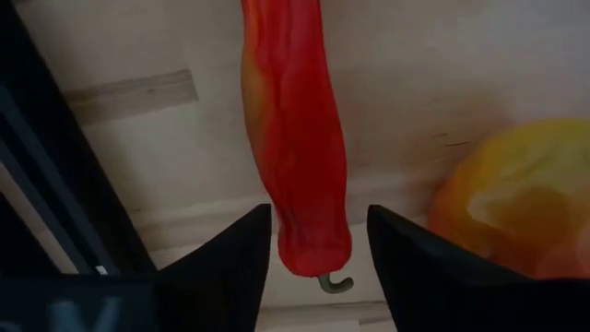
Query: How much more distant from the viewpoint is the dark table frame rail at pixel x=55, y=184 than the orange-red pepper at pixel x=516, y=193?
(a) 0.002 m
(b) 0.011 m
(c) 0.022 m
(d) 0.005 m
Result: (c) 0.022 m
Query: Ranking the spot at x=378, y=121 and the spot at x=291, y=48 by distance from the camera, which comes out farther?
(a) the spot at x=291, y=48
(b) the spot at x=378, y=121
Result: (b) the spot at x=378, y=121
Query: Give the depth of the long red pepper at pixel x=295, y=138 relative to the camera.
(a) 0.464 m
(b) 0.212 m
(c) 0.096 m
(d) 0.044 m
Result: (c) 0.096 m
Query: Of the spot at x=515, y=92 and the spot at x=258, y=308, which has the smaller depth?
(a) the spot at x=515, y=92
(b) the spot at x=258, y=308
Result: (b) the spot at x=258, y=308
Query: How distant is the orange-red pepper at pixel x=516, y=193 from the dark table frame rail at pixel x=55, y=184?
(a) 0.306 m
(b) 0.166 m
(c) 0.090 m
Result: (b) 0.166 m
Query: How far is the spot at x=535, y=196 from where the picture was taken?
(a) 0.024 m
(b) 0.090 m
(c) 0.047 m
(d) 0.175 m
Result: (b) 0.090 m
